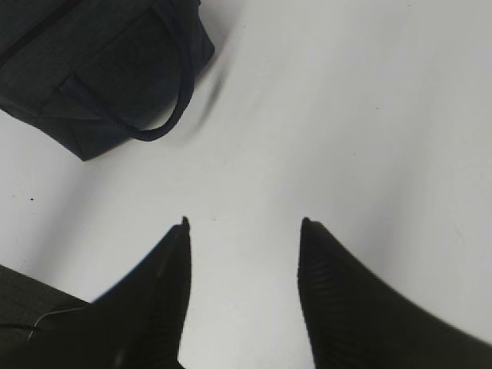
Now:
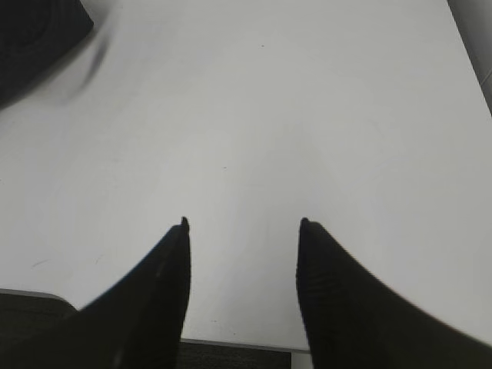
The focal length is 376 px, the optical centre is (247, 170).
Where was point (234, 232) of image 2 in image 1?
[299, 320]
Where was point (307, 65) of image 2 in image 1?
[413, 150]
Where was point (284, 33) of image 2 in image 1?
[400, 102]
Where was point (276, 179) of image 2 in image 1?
hidden
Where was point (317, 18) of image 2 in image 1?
[443, 86]
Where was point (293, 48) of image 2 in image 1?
[404, 124]
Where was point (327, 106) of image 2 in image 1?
[419, 207]
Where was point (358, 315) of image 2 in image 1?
on the gripper
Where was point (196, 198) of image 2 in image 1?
[274, 278]
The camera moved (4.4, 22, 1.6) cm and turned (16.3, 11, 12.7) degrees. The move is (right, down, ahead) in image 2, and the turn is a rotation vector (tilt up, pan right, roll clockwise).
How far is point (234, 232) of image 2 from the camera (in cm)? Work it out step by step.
In image 1: (299, 320)
Lens distortion: small
Corrected for the turn = (299, 320) rotated by (-16.3, -11, -12.7) degrees = (279, 449)
Disparity in y = 449 - 232 = 217 px
Pixels from centre = 449 - 170 = 279 px
Depth = (focal length × move down - pixels from centre × move ahead) / disparity = (376 × 22 - 279 × 1.6) / 217 = (8272 - 446.4) / 217 = 7825.6 / 217 = 36.1 cm
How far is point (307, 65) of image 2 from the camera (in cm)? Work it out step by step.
In image 1: (413, 150)
Lens distortion: small
Corrected for the turn = (413, 150) rotated by (-16.3, -11, -12.7) degrees = (338, 229)
Disparity in y = 229 - 65 = 164 px
Pixels from centre = 229 - 170 = 59 px
Depth = (focal length × move down - pixels from centre × move ahead) / disparity = (376 × 22 - 59 × 1.6) / 164 = (8272 - 94.4) / 164 = 8177.6 / 164 = 49.9 cm
